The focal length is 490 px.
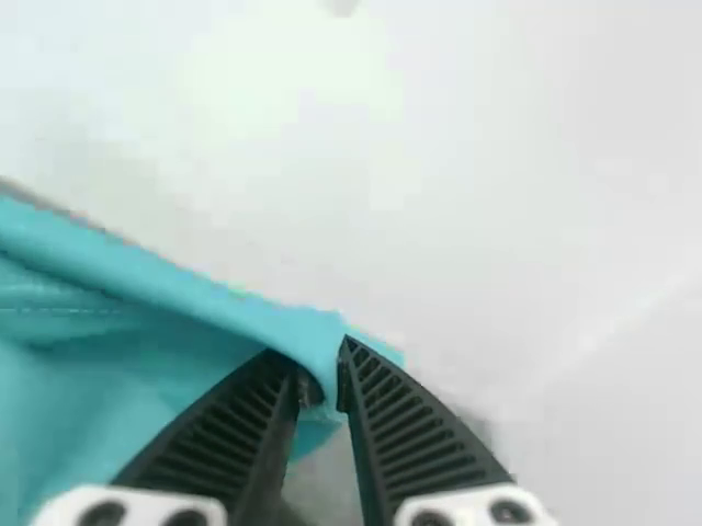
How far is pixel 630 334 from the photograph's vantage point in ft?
1.83

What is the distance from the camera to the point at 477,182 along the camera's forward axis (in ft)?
1.65

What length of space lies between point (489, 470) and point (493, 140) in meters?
0.43

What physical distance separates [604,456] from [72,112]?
68.0 centimetres

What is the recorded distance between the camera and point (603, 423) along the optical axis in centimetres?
57.7

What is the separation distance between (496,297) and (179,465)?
1.757ft

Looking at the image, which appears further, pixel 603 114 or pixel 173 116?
pixel 173 116

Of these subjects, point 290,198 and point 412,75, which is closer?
point 412,75

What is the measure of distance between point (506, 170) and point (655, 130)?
5.24 inches

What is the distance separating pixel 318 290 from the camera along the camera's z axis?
24.09 inches

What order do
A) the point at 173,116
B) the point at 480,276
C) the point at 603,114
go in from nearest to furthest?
the point at 603,114
the point at 173,116
the point at 480,276

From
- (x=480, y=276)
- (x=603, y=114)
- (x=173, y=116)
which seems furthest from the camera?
(x=480, y=276)

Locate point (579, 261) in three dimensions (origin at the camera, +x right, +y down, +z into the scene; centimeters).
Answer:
(23.9, -0.3, 54.5)

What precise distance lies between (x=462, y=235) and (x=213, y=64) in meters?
0.30

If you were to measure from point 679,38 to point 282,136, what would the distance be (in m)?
0.36

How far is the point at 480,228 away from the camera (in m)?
0.53

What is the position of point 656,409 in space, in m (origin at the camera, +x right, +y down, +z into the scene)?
(0.313, 0.155, 0.527)

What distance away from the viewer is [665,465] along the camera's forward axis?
0.50 metres

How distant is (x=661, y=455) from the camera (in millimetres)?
503

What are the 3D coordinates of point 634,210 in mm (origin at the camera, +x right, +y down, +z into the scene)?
(275, -53, 502)

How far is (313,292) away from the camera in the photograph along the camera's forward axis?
2.009 ft

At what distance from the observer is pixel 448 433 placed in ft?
0.31

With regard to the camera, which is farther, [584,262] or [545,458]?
[545,458]
